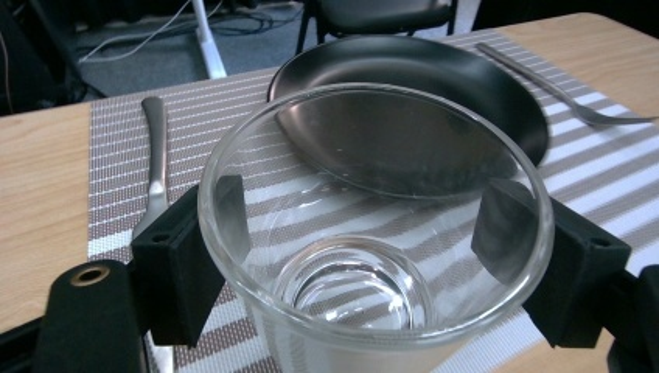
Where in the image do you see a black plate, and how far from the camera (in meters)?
(435, 76), 0.308 meters

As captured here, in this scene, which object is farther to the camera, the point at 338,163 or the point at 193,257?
the point at 338,163

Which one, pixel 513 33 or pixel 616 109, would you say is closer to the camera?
pixel 616 109

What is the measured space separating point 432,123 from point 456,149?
0.44 inches

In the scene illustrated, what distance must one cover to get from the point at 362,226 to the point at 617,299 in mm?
90

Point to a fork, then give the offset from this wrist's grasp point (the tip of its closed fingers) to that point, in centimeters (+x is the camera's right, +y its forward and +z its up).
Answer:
(596, 117), offset (22.9, 18.6, 7.0)

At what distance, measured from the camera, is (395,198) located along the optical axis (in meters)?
0.133

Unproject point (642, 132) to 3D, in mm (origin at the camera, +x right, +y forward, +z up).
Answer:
(271, 290, 47)

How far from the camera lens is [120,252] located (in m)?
0.194

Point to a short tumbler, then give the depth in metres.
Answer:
[372,233], 0.146 metres

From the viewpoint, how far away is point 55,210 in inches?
8.36

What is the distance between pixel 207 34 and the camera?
143.0 centimetres

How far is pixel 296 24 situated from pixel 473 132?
6.147ft

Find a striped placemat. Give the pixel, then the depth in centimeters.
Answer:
(622, 167), 25.9 centimeters

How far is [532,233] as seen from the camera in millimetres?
75

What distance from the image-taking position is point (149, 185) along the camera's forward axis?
8.70 inches

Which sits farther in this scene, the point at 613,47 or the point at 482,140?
the point at 613,47

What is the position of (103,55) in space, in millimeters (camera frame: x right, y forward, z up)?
(-1008, 1489, 587)

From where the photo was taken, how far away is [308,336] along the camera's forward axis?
5.6 cm

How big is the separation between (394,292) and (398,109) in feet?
0.260

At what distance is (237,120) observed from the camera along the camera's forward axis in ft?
0.911
